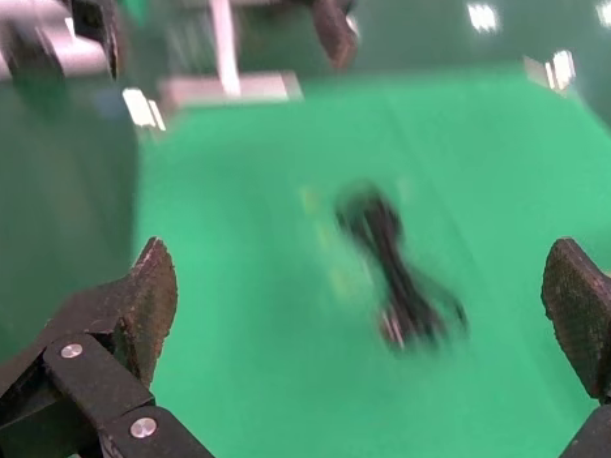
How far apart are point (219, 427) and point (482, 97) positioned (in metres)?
0.561

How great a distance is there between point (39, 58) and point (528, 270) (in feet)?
6.963

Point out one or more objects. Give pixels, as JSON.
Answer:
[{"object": "blurred black cord", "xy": [396, 265]}]

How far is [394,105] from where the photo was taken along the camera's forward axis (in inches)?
29.31

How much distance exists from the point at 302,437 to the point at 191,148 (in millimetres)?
376

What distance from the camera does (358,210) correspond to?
0.595m

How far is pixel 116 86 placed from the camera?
7.059ft

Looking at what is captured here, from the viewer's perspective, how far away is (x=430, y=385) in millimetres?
455

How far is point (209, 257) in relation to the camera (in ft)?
1.797

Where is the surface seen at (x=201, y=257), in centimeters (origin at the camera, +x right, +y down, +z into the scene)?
(-9.9, 2.7, 54.8)

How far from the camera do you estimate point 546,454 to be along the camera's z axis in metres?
0.417

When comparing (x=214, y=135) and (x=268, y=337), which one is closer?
(x=268, y=337)

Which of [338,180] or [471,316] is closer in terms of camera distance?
[471,316]

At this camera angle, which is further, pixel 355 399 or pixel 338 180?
pixel 338 180

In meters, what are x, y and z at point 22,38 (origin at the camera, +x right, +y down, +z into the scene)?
(-1.034, -0.698, 2.086)

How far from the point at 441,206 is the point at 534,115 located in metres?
0.241

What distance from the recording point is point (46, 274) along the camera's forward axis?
1.508 metres

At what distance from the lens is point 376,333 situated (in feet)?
1.605
